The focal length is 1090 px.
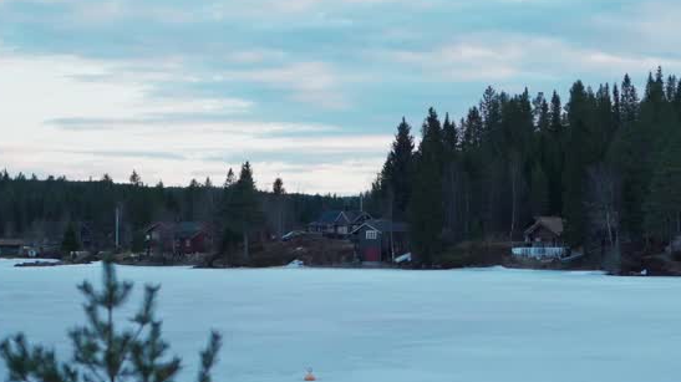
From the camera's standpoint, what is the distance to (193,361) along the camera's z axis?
2189cm

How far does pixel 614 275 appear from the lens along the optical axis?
69.1 meters

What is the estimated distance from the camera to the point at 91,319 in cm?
810

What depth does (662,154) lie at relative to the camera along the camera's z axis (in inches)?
3112

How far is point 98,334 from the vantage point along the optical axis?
8005mm

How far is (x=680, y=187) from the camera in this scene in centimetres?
7746

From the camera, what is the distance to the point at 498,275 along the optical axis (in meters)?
71.1

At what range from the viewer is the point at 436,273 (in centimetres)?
7754
